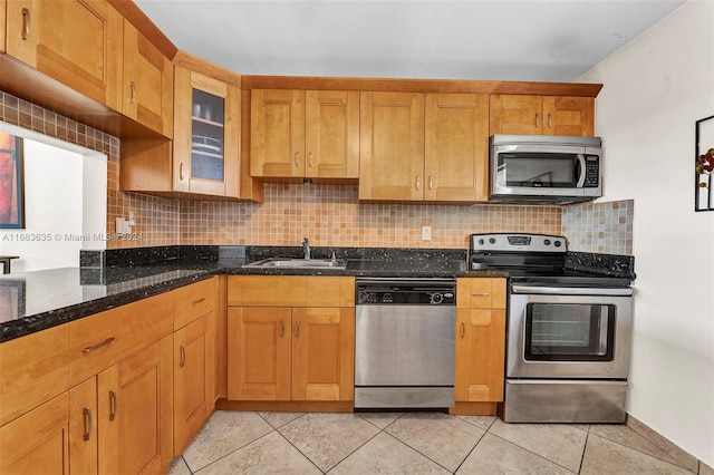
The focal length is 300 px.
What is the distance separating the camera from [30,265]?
153cm

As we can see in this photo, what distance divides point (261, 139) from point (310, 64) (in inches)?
26.0

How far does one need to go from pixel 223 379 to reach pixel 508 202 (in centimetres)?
236

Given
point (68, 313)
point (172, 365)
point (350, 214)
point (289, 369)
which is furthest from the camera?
point (350, 214)

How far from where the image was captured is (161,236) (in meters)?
2.26

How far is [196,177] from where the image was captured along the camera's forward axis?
1.98 metres

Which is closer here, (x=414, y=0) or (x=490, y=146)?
(x=414, y=0)

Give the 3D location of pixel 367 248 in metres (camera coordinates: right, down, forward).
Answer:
(0.09, 0.09, 2.50)

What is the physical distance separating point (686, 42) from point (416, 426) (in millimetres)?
2564

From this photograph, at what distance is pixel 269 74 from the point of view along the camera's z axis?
2.35m

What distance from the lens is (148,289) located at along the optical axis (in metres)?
1.26

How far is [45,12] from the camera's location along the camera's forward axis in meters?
1.08

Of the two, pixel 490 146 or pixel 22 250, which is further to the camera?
pixel 490 146

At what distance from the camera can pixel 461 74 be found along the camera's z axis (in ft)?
7.55

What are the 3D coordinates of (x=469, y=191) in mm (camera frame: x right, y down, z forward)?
(803, -332, 2182)

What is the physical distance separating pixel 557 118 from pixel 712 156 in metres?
0.92

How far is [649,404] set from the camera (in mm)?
1759

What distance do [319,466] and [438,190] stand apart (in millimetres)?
1798

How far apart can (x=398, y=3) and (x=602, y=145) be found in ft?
5.54

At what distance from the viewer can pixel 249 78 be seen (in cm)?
211

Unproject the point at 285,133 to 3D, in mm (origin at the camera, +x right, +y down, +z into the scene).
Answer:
(-506, -734, 2143)

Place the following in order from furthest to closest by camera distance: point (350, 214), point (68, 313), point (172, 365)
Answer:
point (350, 214), point (172, 365), point (68, 313)
